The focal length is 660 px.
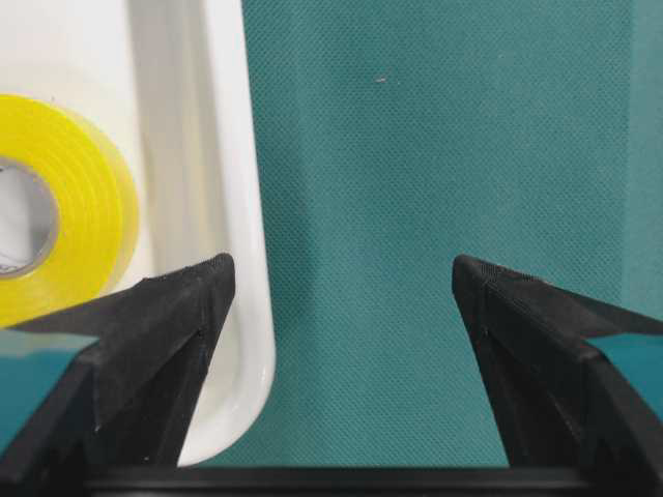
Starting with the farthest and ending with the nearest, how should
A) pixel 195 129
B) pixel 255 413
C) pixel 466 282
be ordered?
pixel 195 129, pixel 255 413, pixel 466 282

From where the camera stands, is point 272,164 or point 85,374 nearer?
point 85,374

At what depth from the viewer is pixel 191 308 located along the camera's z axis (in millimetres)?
136

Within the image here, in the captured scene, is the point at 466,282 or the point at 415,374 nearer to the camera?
the point at 466,282

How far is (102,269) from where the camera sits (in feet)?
0.657

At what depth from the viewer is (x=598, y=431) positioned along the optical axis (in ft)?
0.287

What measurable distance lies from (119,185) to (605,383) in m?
0.156

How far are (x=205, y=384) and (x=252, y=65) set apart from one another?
102 millimetres

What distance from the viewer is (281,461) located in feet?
0.742

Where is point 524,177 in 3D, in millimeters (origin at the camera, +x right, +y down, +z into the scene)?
(67, -22, 216)

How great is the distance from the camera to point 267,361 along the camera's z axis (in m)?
0.181

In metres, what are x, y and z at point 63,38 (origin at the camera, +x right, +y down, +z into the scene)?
(-0.083, -0.066, 0.212)

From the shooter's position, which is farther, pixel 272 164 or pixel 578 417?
pixel 272 164

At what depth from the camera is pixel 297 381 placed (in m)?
0.223

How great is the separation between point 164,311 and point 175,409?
0.077ft

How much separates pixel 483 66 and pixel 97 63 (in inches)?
4.91

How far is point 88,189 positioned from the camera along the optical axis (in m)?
0.198

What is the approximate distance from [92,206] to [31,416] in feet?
0.384

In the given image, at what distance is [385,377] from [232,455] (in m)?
0.059

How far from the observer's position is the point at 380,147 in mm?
216

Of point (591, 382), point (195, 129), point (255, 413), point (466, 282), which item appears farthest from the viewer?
point (195, 129)

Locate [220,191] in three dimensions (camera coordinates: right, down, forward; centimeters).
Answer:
(-2.7, -1.4, 17.7)

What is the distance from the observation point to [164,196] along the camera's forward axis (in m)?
0.216
